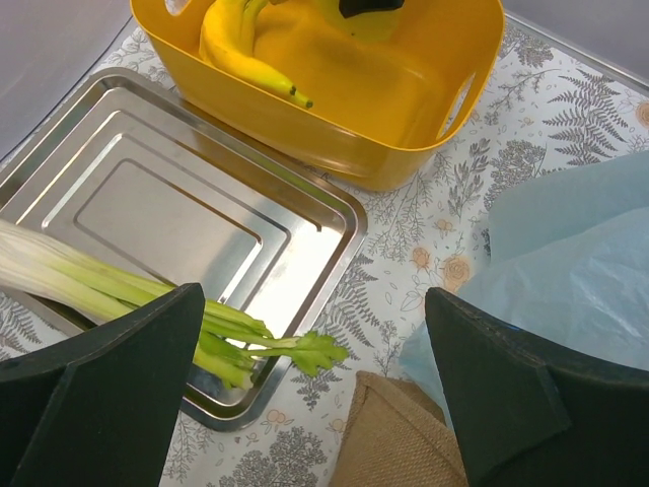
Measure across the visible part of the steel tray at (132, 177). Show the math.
Actual size ≈ 35.6 cm
Edge pixels: (39, 133), (347, 264)
Size in the image = √((347 - 39)² + (264 - 133)²) = 335 px
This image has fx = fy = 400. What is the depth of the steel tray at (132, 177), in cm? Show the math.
Depth = focal length × actual size / size in the image = 400 × 35.6 / 335 = 42.5 cm
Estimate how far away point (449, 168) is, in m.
0.442
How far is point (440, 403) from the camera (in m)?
0.265
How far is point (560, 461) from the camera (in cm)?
6.9
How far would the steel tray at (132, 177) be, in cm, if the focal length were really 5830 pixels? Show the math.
Depth = focal length × actual size / size in the image = 5830 × 35.6 / 335 = 619.5 cm
